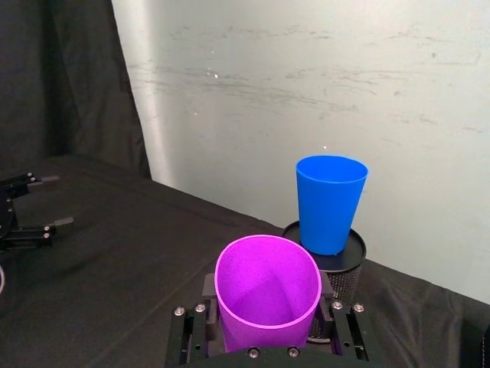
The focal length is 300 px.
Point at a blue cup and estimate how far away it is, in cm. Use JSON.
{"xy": [324, 211], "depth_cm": 26.3}
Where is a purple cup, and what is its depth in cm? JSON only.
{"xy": [268, 281], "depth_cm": 16.7}
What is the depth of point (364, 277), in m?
0.391
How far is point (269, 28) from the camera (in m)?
0.689
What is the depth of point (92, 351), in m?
0.305
